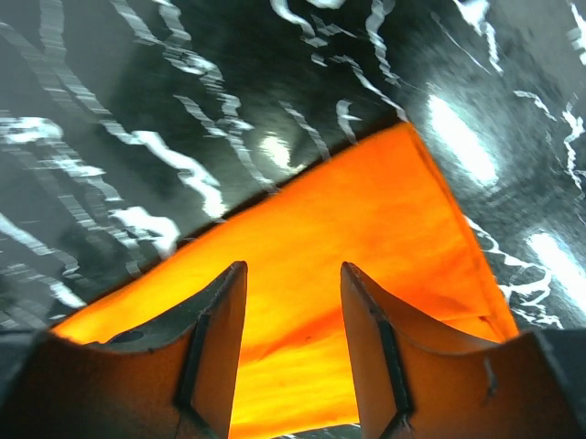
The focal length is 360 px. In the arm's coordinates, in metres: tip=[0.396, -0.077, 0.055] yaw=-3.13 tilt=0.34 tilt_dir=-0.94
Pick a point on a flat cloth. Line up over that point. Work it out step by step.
Flat cloth: pixel (366, 210)
Spot straight below the gripper: (311, 211)
Offset right in the image ≈ 0.029 m
Offset up in the image ≈ 0.004 m
Image right, in the arm's axes = (cos(yaw), sin(yaw)) = (cos(-3.13), sin(-3.13)) = (-1.000, -0.012)
Image up, in the arm's axes = (-sin(yaw), cos(yaw)) = (0.012, -1.000)
Move = offset right × image right + offset up × image up = 0.029 × (-1.000, -0.012) + 0.004 × (0.012, -1.000) = (-0.029, -0.004) m
Target = tip + move = (0.396, -0.077) + (-0.029, -0.004) = (0.367, -0.081) m
Distance to move = √((-0.029)² + (-0.004)²) = 0.029 m
Already lined up (within 0.02 m)? 0.029 ≥ 0.02, so no
